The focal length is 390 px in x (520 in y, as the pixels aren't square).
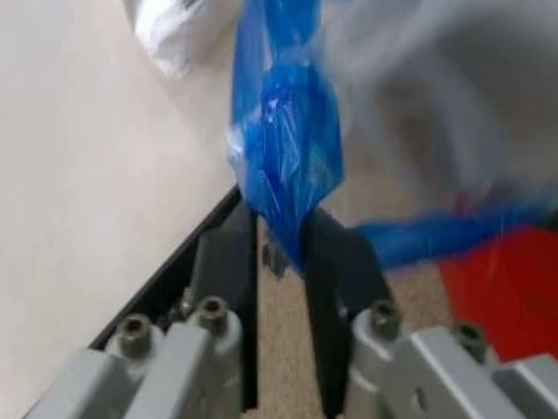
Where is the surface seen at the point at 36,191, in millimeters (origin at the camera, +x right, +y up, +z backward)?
(-269, 15, -408)

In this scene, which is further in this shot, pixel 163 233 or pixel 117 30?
pixel 163 233

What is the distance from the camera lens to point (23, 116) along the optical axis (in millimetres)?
383

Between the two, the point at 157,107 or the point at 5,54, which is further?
the point at 157,107

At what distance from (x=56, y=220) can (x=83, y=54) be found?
14.6cm

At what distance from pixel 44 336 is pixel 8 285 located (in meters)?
0.07

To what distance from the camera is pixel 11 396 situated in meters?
0.45

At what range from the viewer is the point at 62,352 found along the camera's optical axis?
1.548 ft

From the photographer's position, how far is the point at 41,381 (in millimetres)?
467

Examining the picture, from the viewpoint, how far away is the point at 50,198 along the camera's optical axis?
0.42m

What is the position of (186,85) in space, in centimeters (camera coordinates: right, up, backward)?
(-11.1, 11.1, -45.9)

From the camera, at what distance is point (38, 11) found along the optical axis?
366 mm

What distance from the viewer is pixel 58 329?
46.1cm

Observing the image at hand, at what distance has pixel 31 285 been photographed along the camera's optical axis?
43.0 cm

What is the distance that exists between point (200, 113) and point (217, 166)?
5.8 centimetres

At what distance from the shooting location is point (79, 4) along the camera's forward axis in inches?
15.06

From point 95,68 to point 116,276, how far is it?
195 millimetres

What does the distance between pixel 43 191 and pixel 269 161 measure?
0.40 metres

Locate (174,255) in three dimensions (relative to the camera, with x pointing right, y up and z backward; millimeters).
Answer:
(-142, -47, -515)

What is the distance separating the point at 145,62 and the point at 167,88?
0.107 ft
